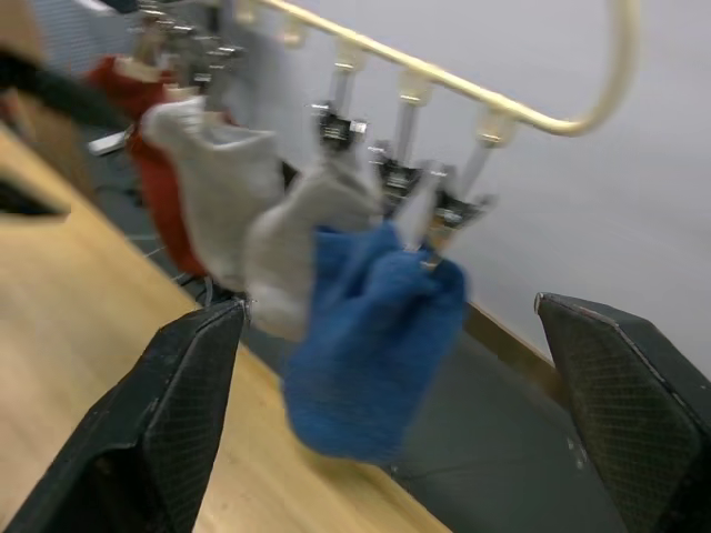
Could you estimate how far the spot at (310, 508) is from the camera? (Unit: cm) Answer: It's roughly 29.5 centimetres from the lens.
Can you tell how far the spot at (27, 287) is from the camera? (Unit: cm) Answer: Its depth is about 39.3 centimetres.
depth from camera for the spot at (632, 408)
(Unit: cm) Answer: 6.8 centimetres.
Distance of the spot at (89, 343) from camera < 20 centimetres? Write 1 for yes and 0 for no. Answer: 0
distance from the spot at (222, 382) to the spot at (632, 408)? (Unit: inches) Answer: I'd say 3.0 inches.
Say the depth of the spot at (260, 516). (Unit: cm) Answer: That's 28.8 centimetres.
